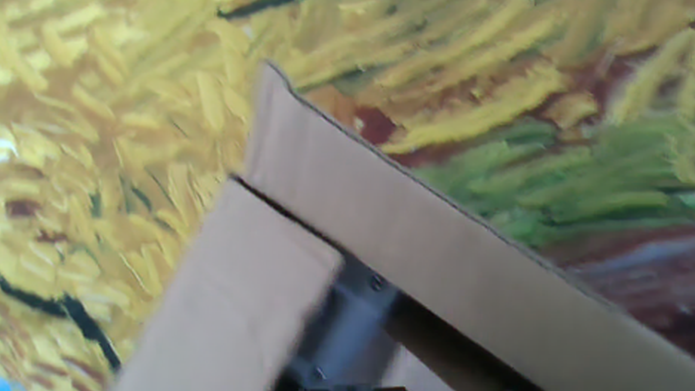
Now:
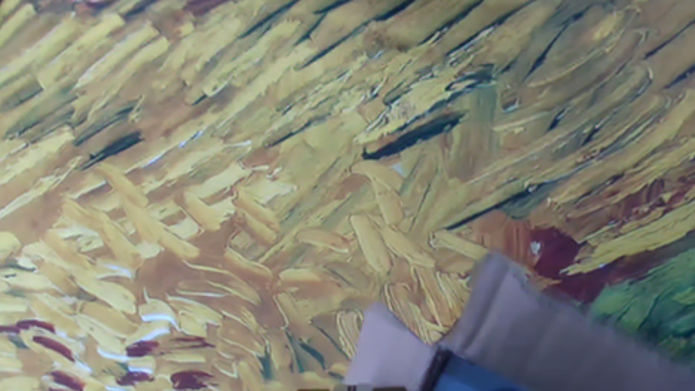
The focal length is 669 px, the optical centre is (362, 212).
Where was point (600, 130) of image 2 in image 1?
[431, 22]
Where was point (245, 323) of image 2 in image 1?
[82, 160]
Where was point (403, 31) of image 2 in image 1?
out of view
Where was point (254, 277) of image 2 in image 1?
[97, 117]
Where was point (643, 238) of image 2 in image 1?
[452, 128]
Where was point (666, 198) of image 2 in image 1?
[476, 94]
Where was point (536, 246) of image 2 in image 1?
[359, 122]
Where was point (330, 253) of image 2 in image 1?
[173, 104]
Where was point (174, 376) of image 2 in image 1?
[8, 203]
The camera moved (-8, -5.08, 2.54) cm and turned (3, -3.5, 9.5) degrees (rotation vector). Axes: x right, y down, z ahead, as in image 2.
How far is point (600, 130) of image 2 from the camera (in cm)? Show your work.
Match in image 1: (431, 22)
Lens distortion: small
Without the rotation = (431, 22) rotated by (-3, 3.5, -9.5) degrees = (442, 46)
Disparity in x = 442 - 600 = -158 px
Pixels from centre = 442 - 362 = 80 px
Depth = (focal length * move right - pixels from centre * move ahead) / disparity = (669 * (-8) - 80 * 2.54) / (-158) = (-5352 - 203.2) / (-158) = -5555.2 / (-158) = 35.2 cm
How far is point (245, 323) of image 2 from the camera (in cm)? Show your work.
Match in image 1: (82, 160)
Lens distortion: small
Without the rotation = (82, 160) rotated by (-3, 3.5, -9.5) degrees = (127, 238)
Disparity in x = 127 - 245 = -118 px
Pixels from centre = 127 - 362 = -235 px
Depth = (focal length * move right - pixels from centre * move ahead) / disparity = (669 * (-8) - (-235) * 2.54) / (-118) = (-5352 - (-596.9)) / (-118) = -4755.1 / (-118) = 40.3 cm
